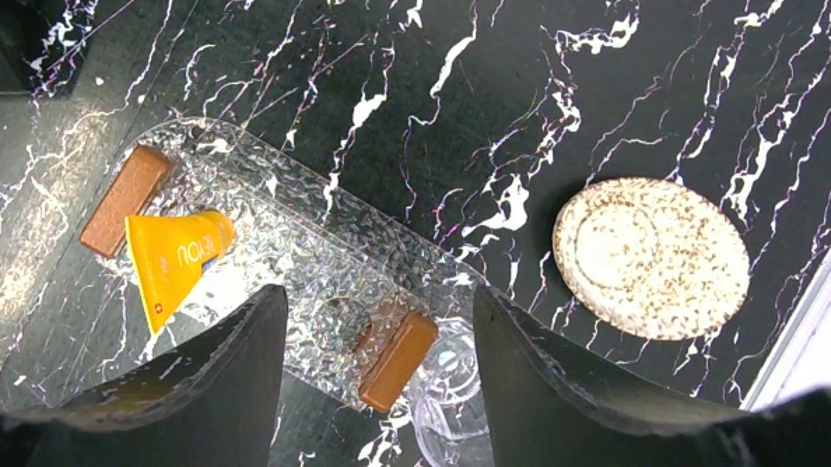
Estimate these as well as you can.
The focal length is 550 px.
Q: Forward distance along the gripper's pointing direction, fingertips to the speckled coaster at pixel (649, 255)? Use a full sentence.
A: The remaining forward travel before the fingers are even with the speckled coaster at pixel (649, 255) is 16.8 cm.
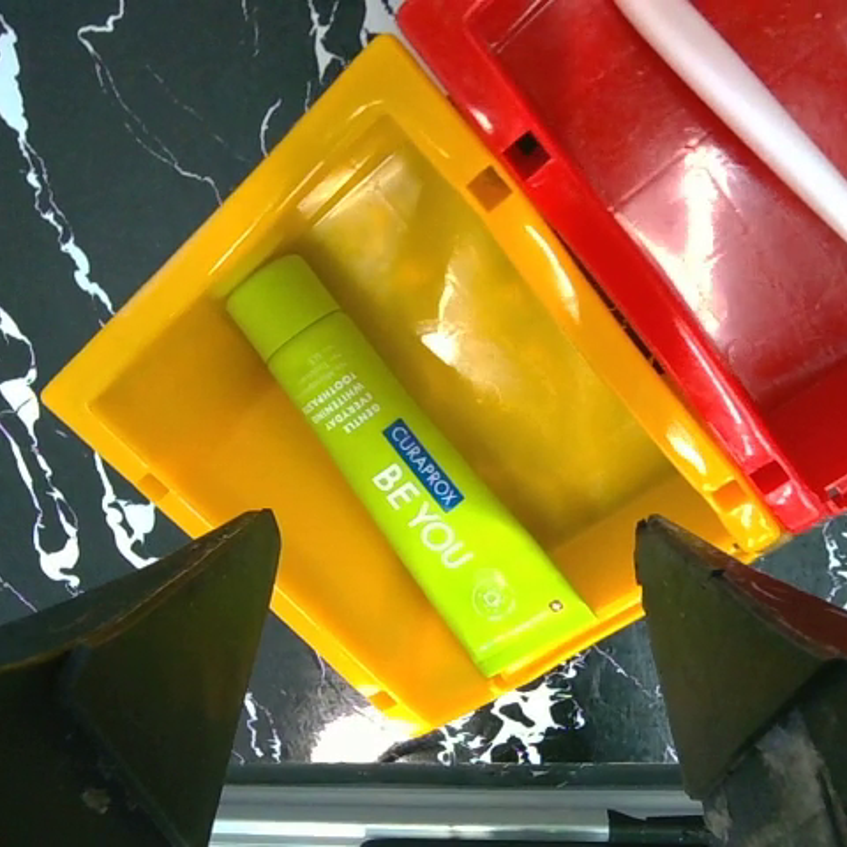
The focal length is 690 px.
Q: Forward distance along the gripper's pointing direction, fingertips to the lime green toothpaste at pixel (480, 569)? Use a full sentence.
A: The remaining forward travel before the fingers are even with the lime green toothpaste at pixel (480, 569) is 2.6 cm.
